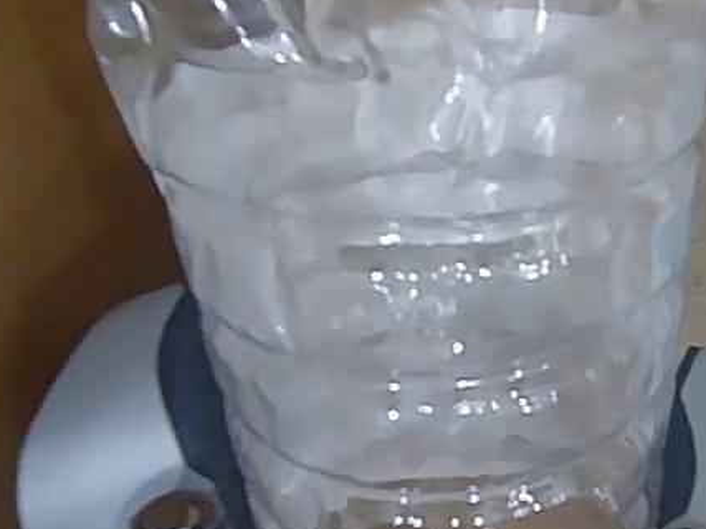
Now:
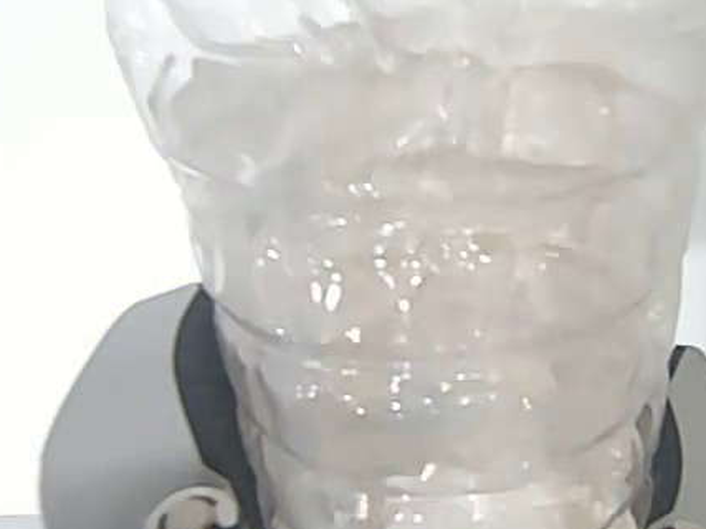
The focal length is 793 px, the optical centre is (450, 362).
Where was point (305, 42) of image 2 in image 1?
moved
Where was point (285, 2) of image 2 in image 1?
moved
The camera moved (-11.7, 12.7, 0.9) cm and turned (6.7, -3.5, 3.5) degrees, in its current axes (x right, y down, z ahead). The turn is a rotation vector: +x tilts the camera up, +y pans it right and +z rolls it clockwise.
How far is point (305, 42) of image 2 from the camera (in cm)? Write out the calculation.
Same point in image 1: it moved, so can't triangulate
Depth by eye ≈ 7.2 cm
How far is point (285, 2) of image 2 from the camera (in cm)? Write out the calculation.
Same point in image 1: it moved, so can't triangulate
Depth by eye ≈ 7.1 cm
